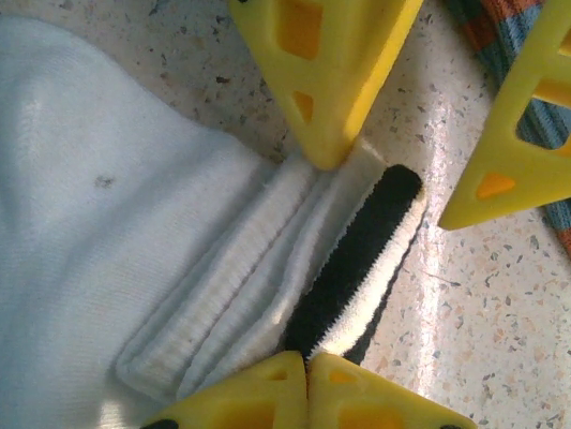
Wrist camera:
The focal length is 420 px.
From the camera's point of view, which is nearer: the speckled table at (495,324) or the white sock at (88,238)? white sock
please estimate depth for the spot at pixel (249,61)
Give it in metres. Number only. 0.117
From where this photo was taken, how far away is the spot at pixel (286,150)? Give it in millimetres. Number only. 116
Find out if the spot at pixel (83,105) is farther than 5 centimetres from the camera yes
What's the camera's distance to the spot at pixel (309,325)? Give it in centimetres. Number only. 8.6
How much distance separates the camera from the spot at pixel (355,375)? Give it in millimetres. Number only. 77
